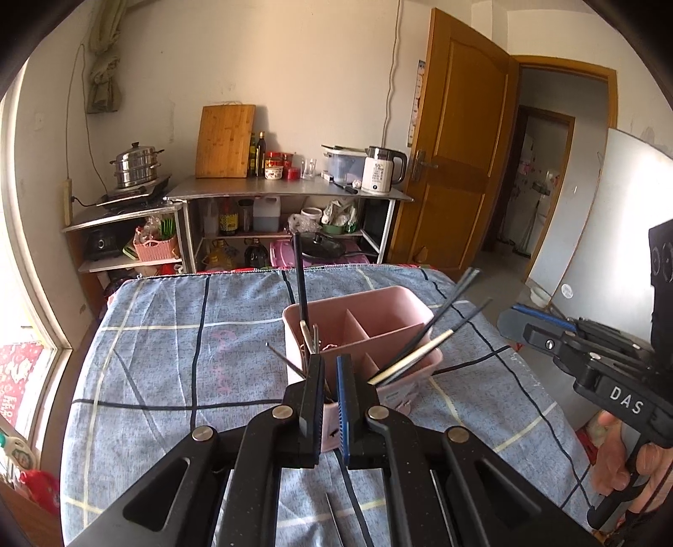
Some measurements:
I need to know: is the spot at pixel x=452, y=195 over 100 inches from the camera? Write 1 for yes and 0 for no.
0
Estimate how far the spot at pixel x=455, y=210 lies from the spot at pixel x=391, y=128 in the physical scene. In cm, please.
About 68.7 centimetres apart.
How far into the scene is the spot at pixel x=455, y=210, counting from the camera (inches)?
I'd estimate 58.7 inches.
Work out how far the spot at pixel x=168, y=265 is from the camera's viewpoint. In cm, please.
Estimated at 119.3 centimetres.
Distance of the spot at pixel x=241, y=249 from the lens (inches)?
Looks like 61.2 inches.
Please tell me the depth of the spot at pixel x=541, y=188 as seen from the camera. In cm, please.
The camera is 258.7 centimetres from the spot at pixel x=541, y=188.
